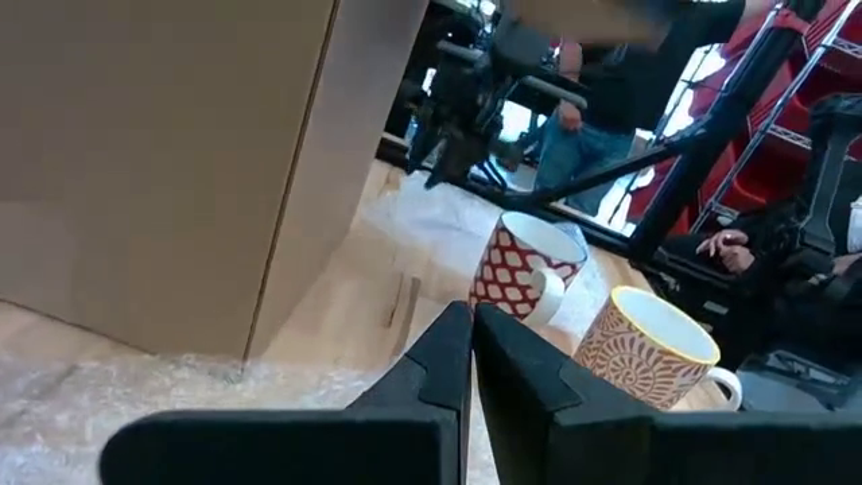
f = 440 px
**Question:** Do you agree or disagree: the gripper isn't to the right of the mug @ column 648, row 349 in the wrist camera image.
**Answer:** agree

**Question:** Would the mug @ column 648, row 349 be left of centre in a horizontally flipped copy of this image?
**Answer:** yes

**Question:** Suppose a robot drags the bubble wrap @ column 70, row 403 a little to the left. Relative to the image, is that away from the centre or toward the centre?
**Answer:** away from the centre

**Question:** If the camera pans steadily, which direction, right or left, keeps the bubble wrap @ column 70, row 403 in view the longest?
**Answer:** left

